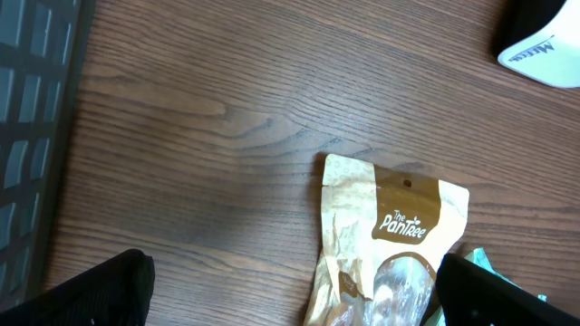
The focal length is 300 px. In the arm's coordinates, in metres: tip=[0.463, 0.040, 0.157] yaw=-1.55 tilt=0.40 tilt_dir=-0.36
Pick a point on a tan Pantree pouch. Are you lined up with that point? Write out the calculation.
Tan Pantree pouch: pixel (395, 212)
Where the gripper would land: (261, 186)
Offset right in the image ≈ 0.105 m
Offset up in the image ≈ -0.017 m
Image right, in the arm's axes = (cos(yaw), sin(yaw)) = (cos(-1.55), sin(-1.55)) = (0.021, -1.000)
Image up, in the arm's axes = (-sin(yaw), cos(yaw)) = (1.000, 0.021)
Move = offset right × image right + offset up × image up = 0.105 × (0.021, -1.000) + (-0.017) × (1.000, 0.021) = (-0.015, -0.105) m
Target = tip + move = (0.463, 0.040) + (-0.015, -0.105) = (0.448, -0.065) m
Distance to move = √((-0.015)² + (-0.105)²) = 0.106 m
Lined up (within 0.02 m)? 0.106 ≥ 0.02, so no
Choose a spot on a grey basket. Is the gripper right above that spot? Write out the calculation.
Grey basket: pixel (45, 25)
Where the gripper would land: (261, 186)
Offset right in the image ≈ -0.121 m
Offset up in the image ≈ 0.102 m
Image right, in the arm's axes = (cos(yaw), sin(yaw)) = (cos(-1.55), sin(-1.55)) = (0.021, -1.000)
Image up, in the arm's axes = (-sin(yaw), cos(yaw)) = (1.000, 0.021)
Move = offset right × image right + offset up × image up = -0.121 × (0.021, -1.000) + 0.102 × (1.000, 0.021) = (0.099, 0.123) m
Target = tip + move = (0.463, 0.040) + (0.099, 0.123) = (0.562, 0.163) m
Distance to move = √(0.099² + 0.123²) = 0.158 m
Lined up (within 0.02 m)? 0.158 ≥ 0.02, so no
